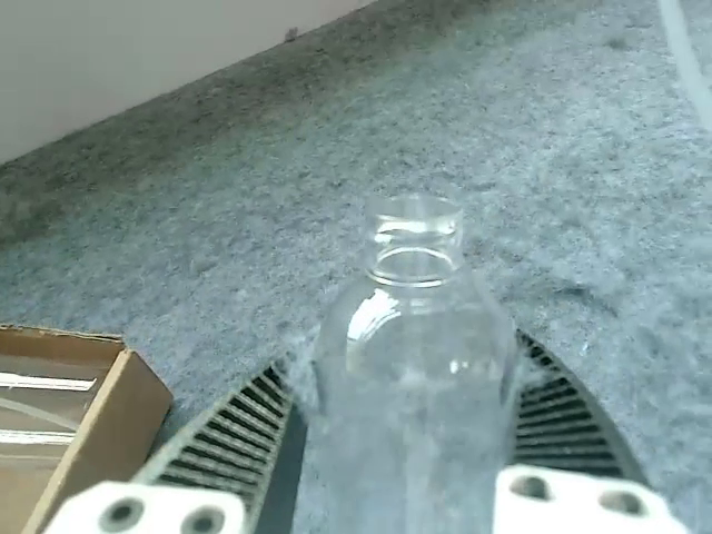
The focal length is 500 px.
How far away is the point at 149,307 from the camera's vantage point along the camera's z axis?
265mm

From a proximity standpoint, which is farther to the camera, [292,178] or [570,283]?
[292,178]

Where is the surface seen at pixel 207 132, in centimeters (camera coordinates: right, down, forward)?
(-10.8, -9.7, 36.8)

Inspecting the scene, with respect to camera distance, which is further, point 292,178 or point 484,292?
point 292,178

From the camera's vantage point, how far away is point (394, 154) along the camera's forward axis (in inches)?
12.36

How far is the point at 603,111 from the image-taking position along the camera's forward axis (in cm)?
30.4

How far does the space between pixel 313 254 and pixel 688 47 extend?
11.37 inches

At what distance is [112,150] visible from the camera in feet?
1.228

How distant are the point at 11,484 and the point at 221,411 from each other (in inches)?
6.83

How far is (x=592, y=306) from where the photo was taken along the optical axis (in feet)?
0.718

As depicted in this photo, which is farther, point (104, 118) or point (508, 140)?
point (104, 118)

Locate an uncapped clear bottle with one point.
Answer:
(411, 368)

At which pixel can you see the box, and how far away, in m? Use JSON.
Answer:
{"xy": [83, 427], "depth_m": 0.177}

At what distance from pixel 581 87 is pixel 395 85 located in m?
0.125

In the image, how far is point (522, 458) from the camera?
8.9cm

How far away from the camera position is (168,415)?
0.221 m

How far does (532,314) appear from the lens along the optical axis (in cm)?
22.2

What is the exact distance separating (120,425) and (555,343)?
176 millimetres

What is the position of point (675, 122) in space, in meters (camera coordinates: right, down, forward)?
(0.182, -0.081, 0.286)
